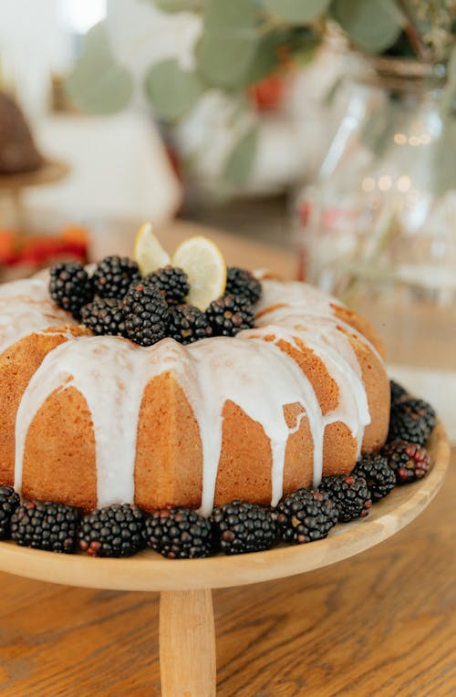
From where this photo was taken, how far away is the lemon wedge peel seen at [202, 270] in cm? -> About 67.0 cm.
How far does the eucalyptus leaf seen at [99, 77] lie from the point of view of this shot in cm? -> About 83.3 cm.
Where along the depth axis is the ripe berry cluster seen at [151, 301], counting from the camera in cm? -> About 61.5 cm.
